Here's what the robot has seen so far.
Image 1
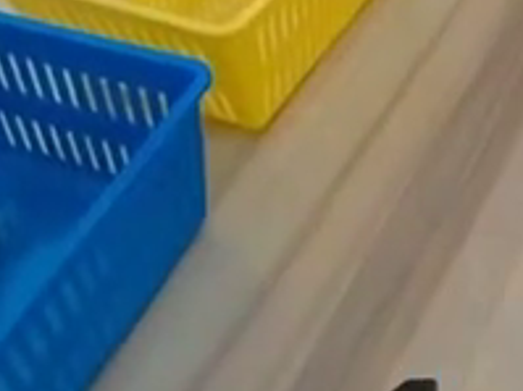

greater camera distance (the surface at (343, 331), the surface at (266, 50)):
the surface at (266, 50)
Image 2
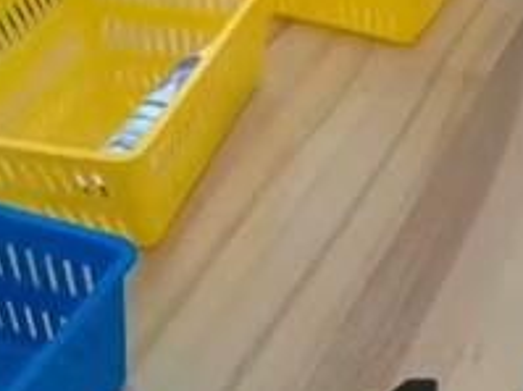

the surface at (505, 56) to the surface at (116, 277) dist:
254 millimeters
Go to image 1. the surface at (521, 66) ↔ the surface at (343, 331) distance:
134 millimeters
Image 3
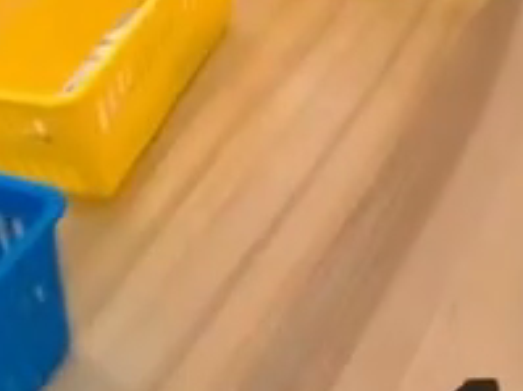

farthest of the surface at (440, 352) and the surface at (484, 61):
the surface at (484, 61)
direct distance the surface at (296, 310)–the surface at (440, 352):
51 millimeters
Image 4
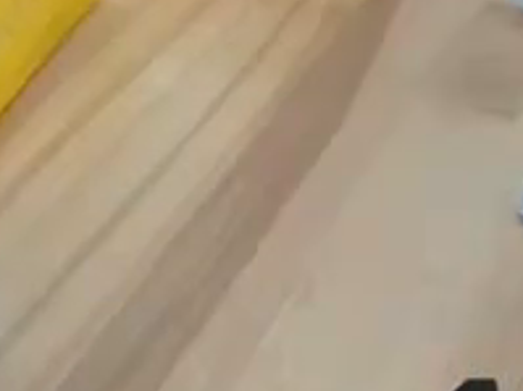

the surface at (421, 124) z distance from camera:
356 millimeters
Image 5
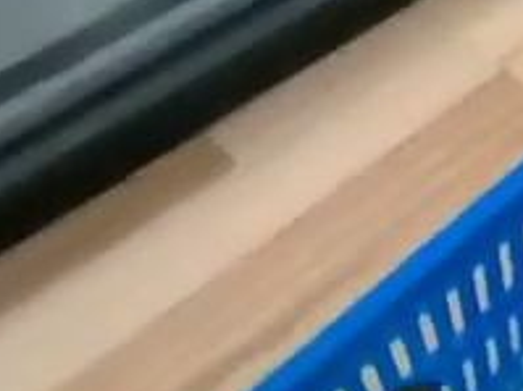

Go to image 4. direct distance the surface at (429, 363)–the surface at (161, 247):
101 millimeters
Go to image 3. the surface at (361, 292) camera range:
284 millimeters
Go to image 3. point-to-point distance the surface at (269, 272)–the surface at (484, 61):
142 millimeters
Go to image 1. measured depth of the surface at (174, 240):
279 millimeters
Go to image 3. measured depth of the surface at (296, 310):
283 millimeters
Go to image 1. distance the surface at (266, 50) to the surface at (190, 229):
66 millimeters
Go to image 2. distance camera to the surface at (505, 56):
433 millimeters
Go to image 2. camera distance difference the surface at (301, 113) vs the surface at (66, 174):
88 millimeters
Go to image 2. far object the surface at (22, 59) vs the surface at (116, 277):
the surface at (22, 59)
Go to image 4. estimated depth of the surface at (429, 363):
270 millimeters
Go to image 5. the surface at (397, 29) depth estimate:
255 millimeters
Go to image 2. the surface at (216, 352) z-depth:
309 millimeters
